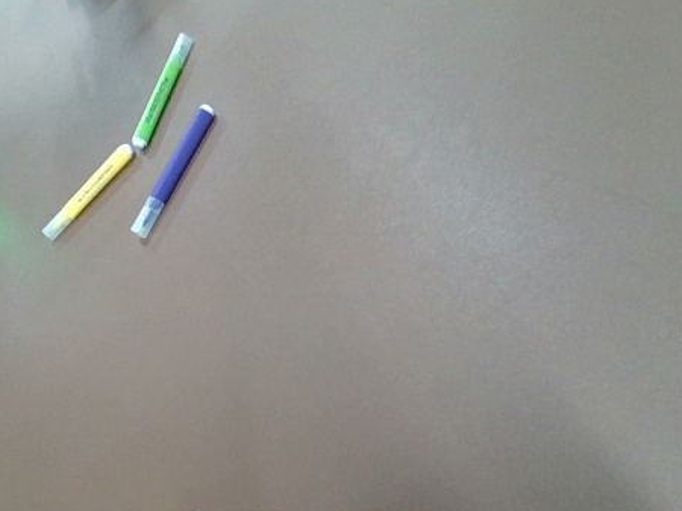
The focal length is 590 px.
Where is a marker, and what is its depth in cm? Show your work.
Pixel: (203, 119)
Edges: (138, 233), (210, 107)
Apparent size = sqrt((210 - 138)^2 + (233 - 107)^2) = 145 px
True size ≈ 13.1 cm
Depth = focal length * true size / apparent size = 590 * 13.1 / 145 = 53.3 cm
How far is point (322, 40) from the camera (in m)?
0.481
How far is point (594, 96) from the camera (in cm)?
31.6
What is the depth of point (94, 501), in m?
0.436
